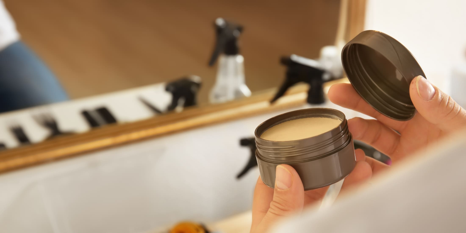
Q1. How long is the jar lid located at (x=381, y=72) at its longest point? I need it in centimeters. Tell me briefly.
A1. Probably 8.6 cm.

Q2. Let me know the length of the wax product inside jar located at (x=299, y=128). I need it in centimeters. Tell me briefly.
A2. Around 6.9 cm, longest side.

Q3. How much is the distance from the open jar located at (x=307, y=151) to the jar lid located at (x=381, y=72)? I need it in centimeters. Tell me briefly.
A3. Roughly 12.0 cm.

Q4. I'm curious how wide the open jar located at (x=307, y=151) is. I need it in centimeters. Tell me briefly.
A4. Probably around 7.5 cm.

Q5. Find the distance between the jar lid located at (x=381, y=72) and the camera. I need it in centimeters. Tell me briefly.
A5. It's about 45.9 cm away.

